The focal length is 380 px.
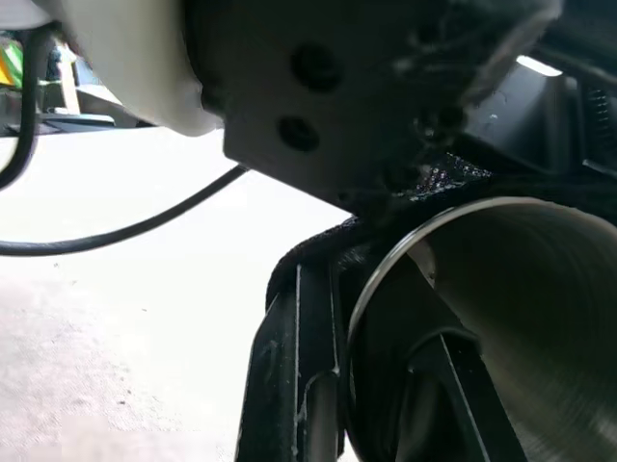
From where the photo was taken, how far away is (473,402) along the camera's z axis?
0.05 metres

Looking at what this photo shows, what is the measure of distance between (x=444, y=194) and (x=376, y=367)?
0.03 metres

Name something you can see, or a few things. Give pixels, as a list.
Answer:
- metal cup [511, 327]

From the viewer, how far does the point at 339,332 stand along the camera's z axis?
0.06 m

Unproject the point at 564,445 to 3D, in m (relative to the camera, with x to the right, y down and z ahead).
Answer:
(0.062, 0.051, 0.090)

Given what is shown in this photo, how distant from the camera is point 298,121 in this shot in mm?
60

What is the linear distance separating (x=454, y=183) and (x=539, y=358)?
0.199ft

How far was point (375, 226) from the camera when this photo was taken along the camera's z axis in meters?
0.07

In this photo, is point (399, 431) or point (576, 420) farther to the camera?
point (576, 420)

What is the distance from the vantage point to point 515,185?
69mm

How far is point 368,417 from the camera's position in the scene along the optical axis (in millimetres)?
64

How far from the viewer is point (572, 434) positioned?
0.09m

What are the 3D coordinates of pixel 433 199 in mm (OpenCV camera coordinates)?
(24, -6, 69)

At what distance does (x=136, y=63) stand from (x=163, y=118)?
0.01m

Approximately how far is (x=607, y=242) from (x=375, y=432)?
2.28 inches

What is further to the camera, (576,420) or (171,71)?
(576,420)

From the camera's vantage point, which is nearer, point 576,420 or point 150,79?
point 150,79

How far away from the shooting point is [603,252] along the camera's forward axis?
0.250ft
